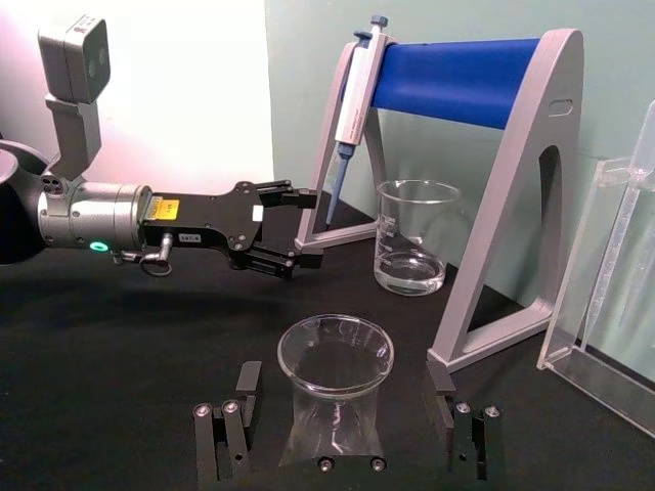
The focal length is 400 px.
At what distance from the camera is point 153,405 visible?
0.32 meters

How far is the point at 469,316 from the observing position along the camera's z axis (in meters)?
0.34

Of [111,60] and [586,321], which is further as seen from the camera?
[111,60]

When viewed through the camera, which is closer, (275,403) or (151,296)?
(275,403)

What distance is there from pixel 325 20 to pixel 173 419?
2.217 ft

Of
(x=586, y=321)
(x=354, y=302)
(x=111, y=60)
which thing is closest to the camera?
(x=586, y=321)

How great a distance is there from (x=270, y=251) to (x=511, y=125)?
208 millimetres

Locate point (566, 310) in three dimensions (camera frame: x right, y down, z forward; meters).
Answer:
(0.207, 0.055, 0.342)

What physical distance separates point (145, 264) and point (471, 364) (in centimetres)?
29.4

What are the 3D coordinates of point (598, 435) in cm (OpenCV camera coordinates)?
(20.2, 14.0, 29.5)

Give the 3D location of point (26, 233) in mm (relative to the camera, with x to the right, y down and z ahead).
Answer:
(-232, -9, 310)

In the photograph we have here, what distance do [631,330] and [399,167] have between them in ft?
1.18

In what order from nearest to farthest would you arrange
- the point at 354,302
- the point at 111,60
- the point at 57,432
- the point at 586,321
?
the point at 57,432
the point at 586,321
the point at 354,302
the point at 111,60

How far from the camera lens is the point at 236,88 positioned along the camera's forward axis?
0.95m

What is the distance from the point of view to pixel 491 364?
1.195 ft

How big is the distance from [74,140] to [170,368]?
0.20 m

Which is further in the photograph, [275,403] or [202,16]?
[202,16]

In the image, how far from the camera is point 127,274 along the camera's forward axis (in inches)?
19.90

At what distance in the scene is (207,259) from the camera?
0.54m

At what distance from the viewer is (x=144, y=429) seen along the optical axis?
0.965 ft

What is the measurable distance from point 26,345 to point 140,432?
0.18 m

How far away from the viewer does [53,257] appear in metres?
0.55

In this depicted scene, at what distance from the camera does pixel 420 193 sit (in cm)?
49.4
